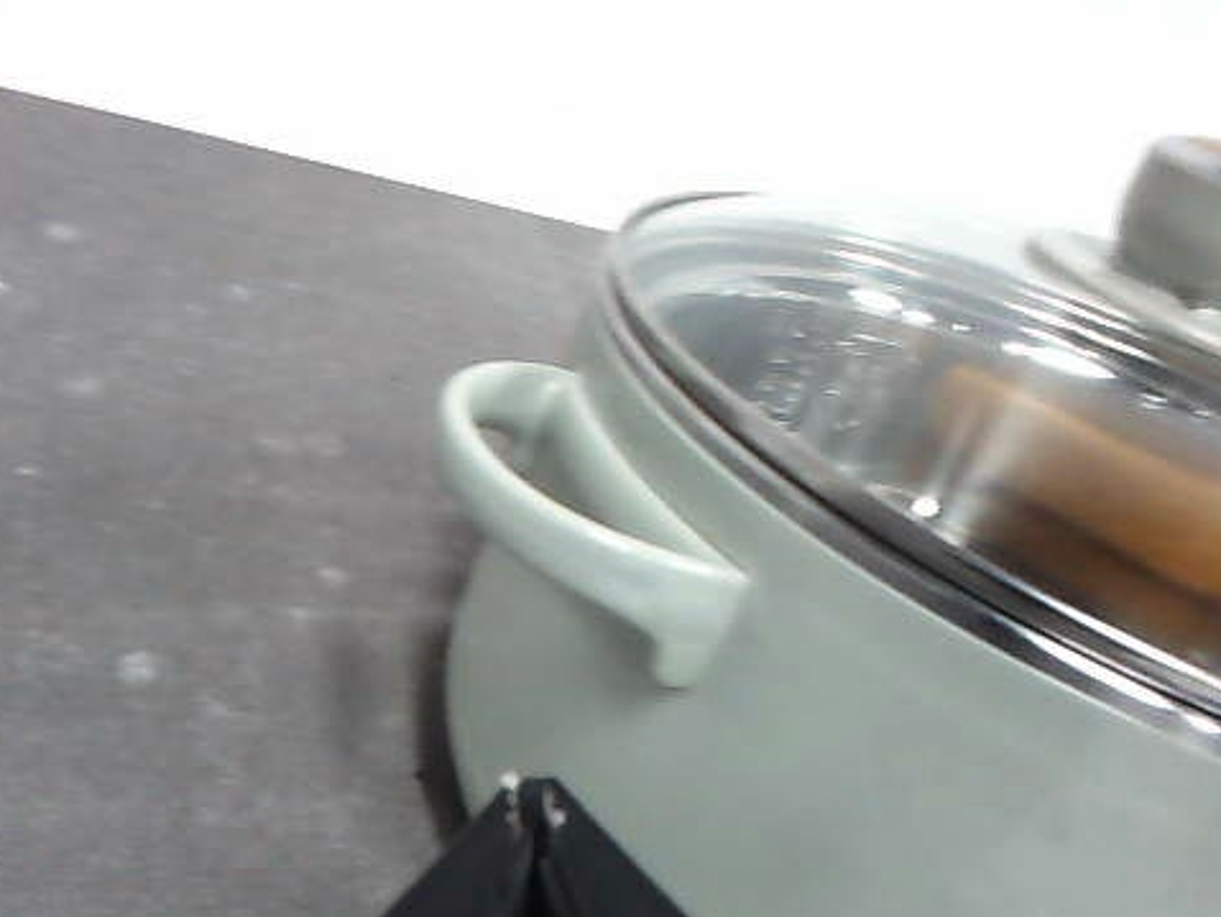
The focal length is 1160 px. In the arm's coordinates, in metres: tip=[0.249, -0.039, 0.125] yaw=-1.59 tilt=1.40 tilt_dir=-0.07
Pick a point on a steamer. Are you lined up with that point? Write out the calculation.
Steamer: pixel (846, 765)
Where the gripper would land if it went straight down: below the image
Error right in the image ≈ 0.056 m
Error up in the image ≈ 0.044 m
Image right, in the arm's axes = (cos(yaw), sin(yaw)) = (cos(-1.59), sin(-1.59)) = (-0.019, -1.000)
Image up, in the arm's axes = (-sin(yaw), cos(yaw)) = (1.000, -0.019)
Move = error right × image right + error up × image up = 0.056 × (-0.019, -1.000) + 0.044 × (1.000, -0.019) = (0.043, -0.057) m
Target = tip + move = (0.249, -0.039) + (0.043, -0.057) = (0.292, -0.096) m
Distance to move = √(0.043² + (-0.057)²) = 0.071 m
Lined up (within 0.02 m)? 0.071 ≥ 0.02, so no
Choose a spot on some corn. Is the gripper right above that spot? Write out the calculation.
Corn: pixel (1117, 494)
Where the gripper would land if it went straight down: below the image
Error right in the image ≈ 0.165 m
Error up in the image ≈ 0.184 m
Image right, in the arm's axes = (cos(yaw), sin(yaw)) = (cos(-1.59), sin(-1.59)) = (-0.019, -1.000)
Image up, in the arm's axes = (-sin(yaw), cos(yaw)) = (1.000, -0.019)
Move = error right × image right + error up × image up = 0.165 × (-0.019, -1.000) + 0.184 × (1.000, -0.019) = (0.181, -0.168) m
Target = tip + move = (0.249, -0.039) + (0.181, -0.168) = (0.430, -0.207) m
Distance to move = √(0.181² + (-0.168)²) = 0.247 m
Lined up (within 0.02 m)? 0.247 ≥ 0.02, so no
